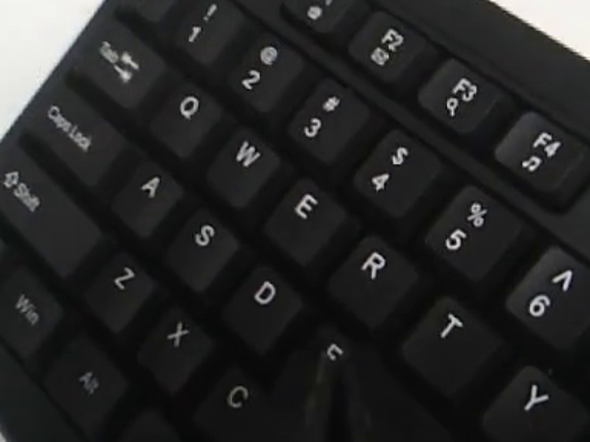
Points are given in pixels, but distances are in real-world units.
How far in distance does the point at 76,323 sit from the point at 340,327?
0.063 m

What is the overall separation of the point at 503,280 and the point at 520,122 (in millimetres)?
30

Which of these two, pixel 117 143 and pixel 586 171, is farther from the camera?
pixel 117 143

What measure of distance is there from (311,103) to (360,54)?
1.4 centimetres

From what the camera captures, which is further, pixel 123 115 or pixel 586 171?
pixel 123 115

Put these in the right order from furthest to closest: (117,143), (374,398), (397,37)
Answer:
(117,143), (397,37), (374,398)

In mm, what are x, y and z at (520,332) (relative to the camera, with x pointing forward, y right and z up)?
(134, 40, -20)

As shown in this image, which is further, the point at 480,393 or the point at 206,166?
the point at 206,166

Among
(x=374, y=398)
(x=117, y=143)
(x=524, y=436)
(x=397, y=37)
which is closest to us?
(x=374, y=398)

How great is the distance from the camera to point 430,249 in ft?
0.467

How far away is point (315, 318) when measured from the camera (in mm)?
149

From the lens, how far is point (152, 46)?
18.0 centimetres

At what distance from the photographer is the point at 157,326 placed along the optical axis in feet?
0.533

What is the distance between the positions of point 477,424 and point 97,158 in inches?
4.04

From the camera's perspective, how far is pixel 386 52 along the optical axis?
15.4 cm

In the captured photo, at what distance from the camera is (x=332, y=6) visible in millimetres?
161

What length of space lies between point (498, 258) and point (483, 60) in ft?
0.132

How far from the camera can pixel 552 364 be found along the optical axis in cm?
13.1

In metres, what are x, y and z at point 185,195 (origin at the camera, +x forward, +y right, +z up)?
(0.166, -0.024, 0.006)

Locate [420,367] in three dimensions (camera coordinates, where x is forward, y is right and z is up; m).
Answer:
(0.139, 0.023, -0.027)

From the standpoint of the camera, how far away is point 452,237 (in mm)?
141

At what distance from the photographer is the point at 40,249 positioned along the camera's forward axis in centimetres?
17.9

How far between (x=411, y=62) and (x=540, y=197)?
38 mm
